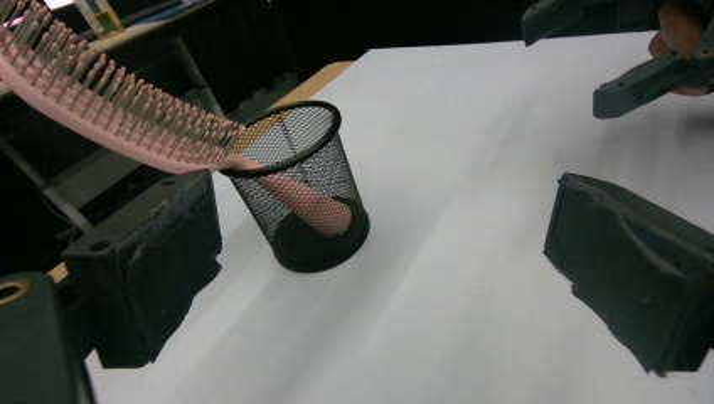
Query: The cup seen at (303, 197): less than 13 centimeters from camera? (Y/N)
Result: N
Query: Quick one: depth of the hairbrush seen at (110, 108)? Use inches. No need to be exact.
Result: 7 inches
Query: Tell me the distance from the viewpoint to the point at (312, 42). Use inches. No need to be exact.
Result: 56 inches
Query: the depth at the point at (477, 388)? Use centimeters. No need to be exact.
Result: 18 centimeters
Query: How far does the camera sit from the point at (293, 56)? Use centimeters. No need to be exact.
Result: 142 centimeters
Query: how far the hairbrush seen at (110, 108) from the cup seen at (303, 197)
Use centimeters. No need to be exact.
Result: 11 centimeters
